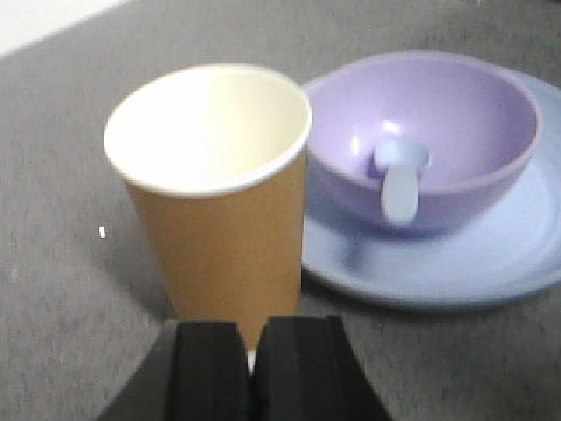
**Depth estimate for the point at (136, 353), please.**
36.3 cm

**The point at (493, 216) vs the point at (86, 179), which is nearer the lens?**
The point at (493, 216)

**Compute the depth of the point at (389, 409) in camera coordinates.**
32.4 cm

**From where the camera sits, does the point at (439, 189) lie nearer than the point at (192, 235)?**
No

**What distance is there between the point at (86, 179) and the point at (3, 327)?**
13.2 cm

